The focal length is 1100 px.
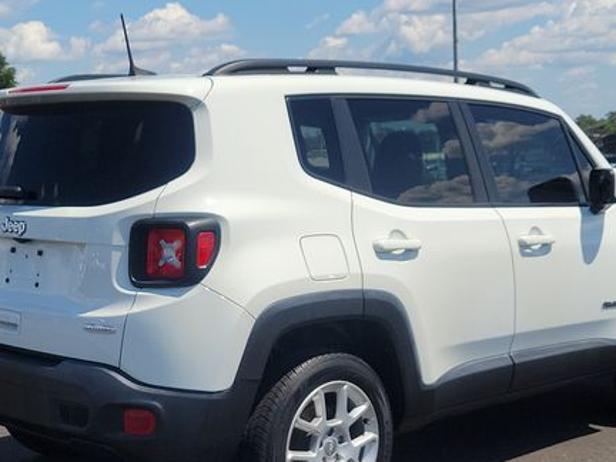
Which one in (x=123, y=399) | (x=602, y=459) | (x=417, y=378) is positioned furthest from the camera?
(x=602, y=459)

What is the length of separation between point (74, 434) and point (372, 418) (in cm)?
124

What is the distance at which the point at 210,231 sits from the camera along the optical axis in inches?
161

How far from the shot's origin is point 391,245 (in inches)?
183

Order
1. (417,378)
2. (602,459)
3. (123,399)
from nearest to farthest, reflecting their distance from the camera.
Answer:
(123,399), (417,378), (602,459)

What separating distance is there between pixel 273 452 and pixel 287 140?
4.09 ft

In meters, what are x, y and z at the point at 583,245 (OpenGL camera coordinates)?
(1.42, -0.08, -5.68)

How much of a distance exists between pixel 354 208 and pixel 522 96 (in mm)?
1657

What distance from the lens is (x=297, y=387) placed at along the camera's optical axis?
4.27 m

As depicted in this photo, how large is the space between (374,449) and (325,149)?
1277 millimetres

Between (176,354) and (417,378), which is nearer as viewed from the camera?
(176,354)

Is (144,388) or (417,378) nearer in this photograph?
(144,388)

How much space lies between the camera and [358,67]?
5.09m

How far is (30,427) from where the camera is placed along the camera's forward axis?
4.30m

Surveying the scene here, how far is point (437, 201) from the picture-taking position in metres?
5.01

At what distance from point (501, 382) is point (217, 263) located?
70.6 inches

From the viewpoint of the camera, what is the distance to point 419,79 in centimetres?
543

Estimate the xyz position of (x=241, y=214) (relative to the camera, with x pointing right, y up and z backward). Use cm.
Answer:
(-25, 6, -418)

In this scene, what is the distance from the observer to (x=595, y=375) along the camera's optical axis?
589 centimetres

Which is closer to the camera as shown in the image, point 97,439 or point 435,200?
point 97,439

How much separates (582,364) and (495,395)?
0.72 m

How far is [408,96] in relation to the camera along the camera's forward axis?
16.8 feet

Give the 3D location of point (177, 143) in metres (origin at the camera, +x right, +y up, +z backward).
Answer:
(-0.50, 0.34, -4.26)
